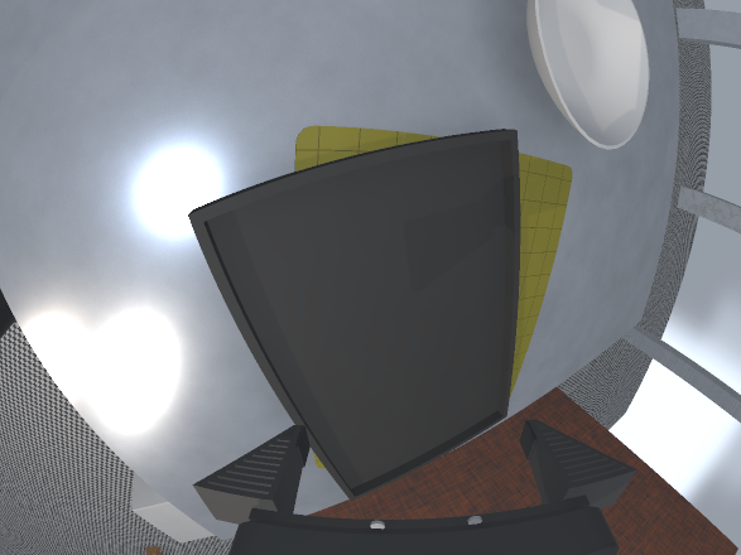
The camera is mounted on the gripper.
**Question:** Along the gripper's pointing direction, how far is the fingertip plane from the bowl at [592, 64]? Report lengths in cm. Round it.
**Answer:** Roughly 14 centimetres ahead of the tips.

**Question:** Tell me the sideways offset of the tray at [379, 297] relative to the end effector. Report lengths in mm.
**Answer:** Probably 20 millimetres left.

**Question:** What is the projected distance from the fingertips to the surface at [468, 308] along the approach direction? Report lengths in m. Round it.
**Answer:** 0.12 metres or so.

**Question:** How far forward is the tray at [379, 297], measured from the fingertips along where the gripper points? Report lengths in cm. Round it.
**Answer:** Approximately 8 centimetres.

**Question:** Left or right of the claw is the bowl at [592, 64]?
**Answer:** Hmm, right.

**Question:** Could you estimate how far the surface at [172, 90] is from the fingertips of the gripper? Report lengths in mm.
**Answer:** 210 millimetres from the fingertips.

